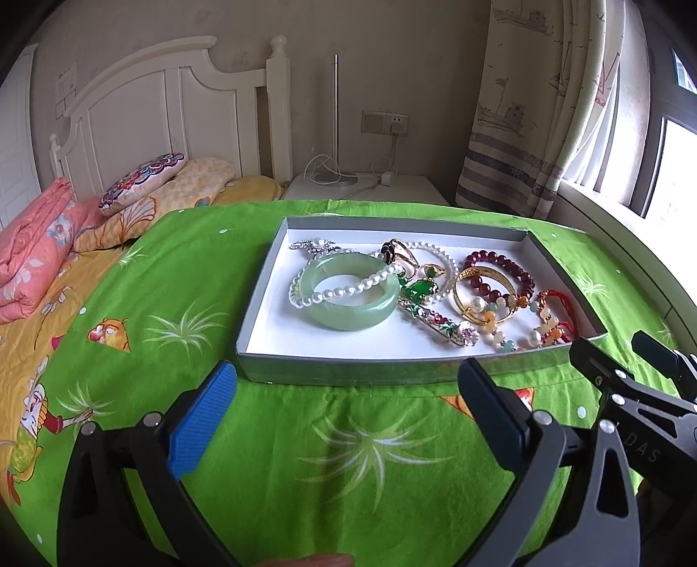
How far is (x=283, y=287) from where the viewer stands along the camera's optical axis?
0.224 m

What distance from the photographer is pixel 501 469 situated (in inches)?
4.34

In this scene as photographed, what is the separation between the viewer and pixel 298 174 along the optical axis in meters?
0.966

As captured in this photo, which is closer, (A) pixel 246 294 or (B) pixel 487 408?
(B) pixel 487 408

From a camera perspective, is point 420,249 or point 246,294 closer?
point 246,294

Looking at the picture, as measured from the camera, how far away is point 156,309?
0.200m

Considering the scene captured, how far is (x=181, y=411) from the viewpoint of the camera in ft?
0.226

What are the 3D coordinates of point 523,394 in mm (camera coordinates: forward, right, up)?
(147, 123, -75)

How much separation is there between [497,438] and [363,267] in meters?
0.178

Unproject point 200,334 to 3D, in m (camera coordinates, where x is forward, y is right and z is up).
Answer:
(0.183, -0.114, -0.036)

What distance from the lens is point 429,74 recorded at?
711mm

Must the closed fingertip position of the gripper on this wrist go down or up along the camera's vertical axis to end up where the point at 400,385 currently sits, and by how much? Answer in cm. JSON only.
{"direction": "down", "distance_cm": 2.7}

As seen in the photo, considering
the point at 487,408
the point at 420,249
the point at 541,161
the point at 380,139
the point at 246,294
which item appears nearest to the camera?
the point at 487,408

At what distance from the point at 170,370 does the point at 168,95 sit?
113.0 centimetres

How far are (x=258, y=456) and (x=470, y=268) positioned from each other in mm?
222

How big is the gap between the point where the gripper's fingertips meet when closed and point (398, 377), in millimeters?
41

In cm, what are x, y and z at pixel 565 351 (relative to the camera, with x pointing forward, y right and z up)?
(14.8, 16.4, -4.8)

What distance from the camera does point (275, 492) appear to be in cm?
10.5

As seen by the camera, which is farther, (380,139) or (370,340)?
(380,139)

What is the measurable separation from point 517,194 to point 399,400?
2.444 ft

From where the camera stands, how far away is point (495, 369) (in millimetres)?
152

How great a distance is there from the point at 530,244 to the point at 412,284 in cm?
17.4

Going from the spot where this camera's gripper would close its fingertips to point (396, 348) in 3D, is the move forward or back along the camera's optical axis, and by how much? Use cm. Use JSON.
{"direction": "forward", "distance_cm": 5.1}

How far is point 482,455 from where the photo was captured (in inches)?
4.68

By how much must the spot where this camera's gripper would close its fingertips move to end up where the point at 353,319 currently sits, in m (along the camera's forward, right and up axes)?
(0.052, 0.004, 0.013)

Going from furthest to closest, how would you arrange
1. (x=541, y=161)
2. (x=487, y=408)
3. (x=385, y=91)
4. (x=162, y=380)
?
1. (x=385, y=91)
2. (x=541, y=161)
3. (x=162, y=380)
4. (x=487, y=408)

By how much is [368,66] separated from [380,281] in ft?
3.018
